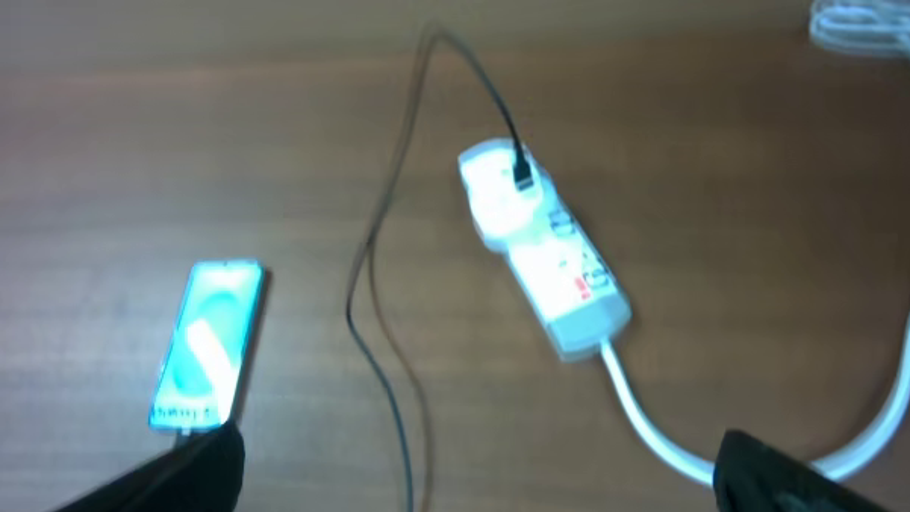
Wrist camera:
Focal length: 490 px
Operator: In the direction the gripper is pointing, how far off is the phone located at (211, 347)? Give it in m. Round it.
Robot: 0.27 m
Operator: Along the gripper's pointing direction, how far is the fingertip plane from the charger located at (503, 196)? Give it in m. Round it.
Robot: 0.31 m
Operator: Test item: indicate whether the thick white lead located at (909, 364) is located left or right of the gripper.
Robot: right
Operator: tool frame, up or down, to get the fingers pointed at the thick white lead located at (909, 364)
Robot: down
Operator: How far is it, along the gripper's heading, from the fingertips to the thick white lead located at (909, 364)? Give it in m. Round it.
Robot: 0.23 m
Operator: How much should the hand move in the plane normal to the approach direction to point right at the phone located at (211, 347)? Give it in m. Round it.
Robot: left 0.23 m, down 0.16 m
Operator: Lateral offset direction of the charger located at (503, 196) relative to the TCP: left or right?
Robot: right
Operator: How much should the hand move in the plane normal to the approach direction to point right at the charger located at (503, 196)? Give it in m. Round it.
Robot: right 0.02 m, down 0.04 m
